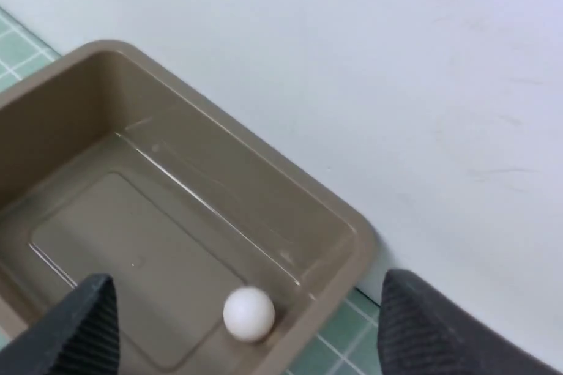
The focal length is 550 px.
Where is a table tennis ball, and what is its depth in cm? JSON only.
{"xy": [248, 309], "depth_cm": 41.3}
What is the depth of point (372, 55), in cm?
31.8
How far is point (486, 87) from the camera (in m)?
0.280
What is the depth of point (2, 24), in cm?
60.6
